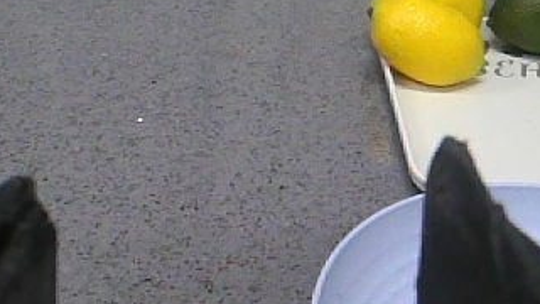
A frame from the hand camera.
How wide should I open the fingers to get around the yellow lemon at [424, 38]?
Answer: 5.4 centimetres
